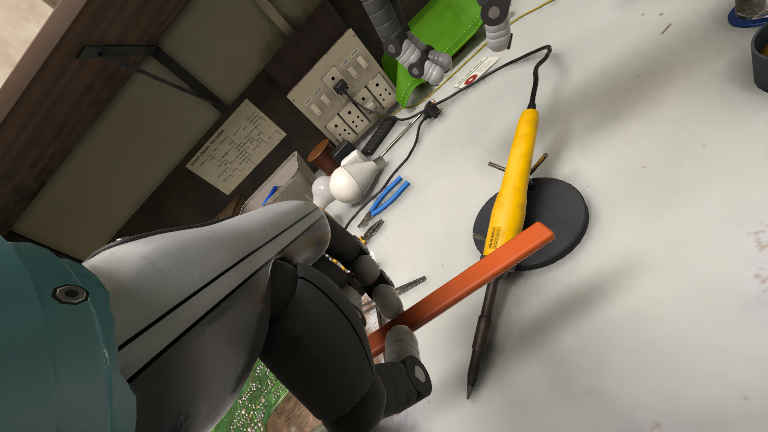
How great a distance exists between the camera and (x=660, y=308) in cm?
17.6

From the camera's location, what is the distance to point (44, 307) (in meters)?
0.04

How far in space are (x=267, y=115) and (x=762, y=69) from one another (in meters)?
0.78

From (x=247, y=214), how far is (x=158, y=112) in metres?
0.78

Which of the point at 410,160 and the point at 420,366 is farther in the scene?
the point at 410,160

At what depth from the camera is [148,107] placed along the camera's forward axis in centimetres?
66.2

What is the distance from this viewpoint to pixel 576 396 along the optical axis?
0.581 ft

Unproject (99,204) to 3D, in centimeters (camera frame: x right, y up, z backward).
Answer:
(-73.2, 3.0, -74.0)

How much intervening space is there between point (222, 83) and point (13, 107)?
13.80 inches

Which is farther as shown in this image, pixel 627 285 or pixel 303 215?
pixel 627 285

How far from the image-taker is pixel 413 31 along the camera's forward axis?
1.920 feet

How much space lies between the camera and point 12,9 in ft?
1.50

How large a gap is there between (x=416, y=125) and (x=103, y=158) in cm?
75.0

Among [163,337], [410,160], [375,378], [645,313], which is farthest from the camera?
[410,160]

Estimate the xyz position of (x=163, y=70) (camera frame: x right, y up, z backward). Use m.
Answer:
(-0.487, 0.322, -0.635)

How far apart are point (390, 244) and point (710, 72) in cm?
34.5

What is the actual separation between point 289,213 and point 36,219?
1.04 metres

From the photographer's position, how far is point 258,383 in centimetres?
31.1

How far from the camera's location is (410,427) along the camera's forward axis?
0.23 meters

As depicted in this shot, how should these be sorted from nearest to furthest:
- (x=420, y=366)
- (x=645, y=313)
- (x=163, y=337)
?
(x=163, y=337) → (x=420, y=366) → (x=645, y=313)

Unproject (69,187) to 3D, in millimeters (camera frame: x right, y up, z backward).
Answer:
(-772, 70, -705)

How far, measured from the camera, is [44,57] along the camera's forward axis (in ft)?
1.21

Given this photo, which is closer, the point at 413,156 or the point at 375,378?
the point at 375,378
